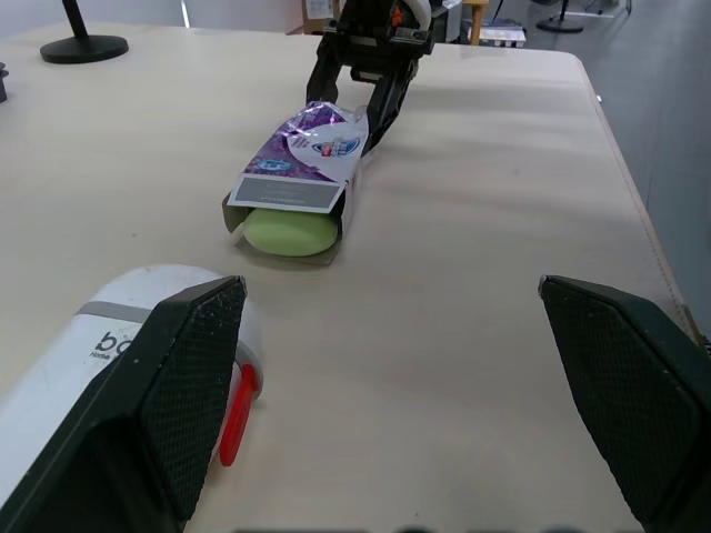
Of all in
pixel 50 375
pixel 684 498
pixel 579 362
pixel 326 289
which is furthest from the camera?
pixel 326 289

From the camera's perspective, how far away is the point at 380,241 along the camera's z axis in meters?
0.270

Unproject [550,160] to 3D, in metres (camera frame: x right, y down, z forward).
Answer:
(0.155, -0.084, 0.347)

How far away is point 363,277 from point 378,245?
30mm

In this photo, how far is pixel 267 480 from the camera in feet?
0.513

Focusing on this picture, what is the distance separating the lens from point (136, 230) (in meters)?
0.267

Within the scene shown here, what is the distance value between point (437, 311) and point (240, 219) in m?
0.123

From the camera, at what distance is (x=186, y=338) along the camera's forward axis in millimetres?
71

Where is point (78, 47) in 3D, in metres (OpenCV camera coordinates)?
(-0.357, -0.281, 0.555)

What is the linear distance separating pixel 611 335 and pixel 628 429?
0.61 inches

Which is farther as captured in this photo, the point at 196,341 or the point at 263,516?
the point at 263,516

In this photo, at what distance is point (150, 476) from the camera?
2.45 inches

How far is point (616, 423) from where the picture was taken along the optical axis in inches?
2.93

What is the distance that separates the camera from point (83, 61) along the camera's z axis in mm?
534

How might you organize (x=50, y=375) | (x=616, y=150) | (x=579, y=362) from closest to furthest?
(x=579, y=362) → (x=50, y=375) → (x=616, y=150)

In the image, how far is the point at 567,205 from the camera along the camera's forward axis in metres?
0.295

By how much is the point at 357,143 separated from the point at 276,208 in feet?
0.246

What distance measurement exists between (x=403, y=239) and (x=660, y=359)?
8.32 inches

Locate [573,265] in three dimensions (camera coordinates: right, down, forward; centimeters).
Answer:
(12.3, 0.0, 24.7)

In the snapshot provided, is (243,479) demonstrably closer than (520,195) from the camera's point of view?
Yes

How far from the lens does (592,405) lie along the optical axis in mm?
82
